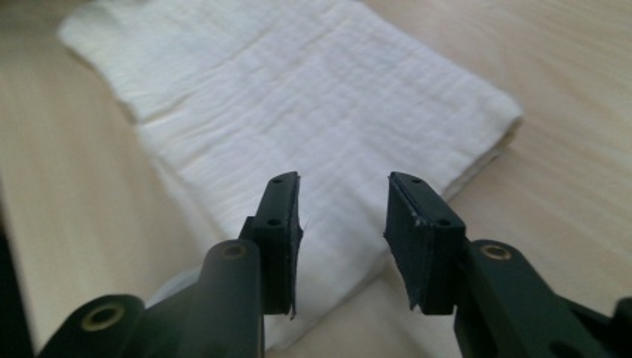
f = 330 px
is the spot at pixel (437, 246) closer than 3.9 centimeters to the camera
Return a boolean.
false
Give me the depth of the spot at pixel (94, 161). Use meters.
approximately 0.177 meters
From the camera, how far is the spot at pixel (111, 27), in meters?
approximately 0.245 meters
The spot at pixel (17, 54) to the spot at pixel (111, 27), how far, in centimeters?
approximately 7.6 centimeters
